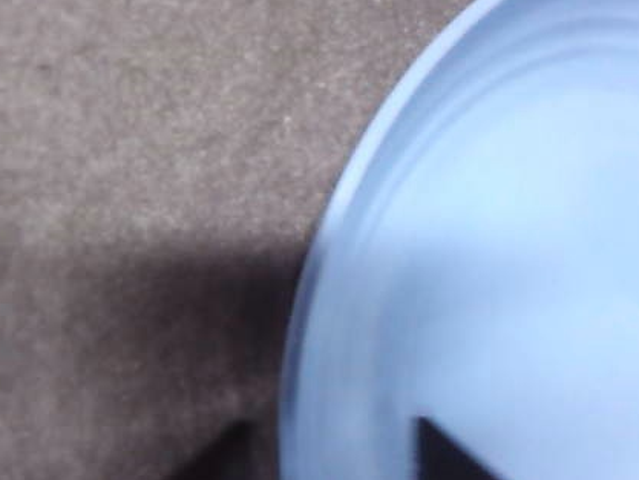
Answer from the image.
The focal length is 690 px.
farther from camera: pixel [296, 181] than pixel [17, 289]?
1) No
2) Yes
2) Yes
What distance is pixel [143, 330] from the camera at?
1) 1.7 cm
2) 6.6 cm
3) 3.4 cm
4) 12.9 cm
4) 12.9 cm
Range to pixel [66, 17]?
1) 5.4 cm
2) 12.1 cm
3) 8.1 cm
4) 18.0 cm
2) 12.1 cm
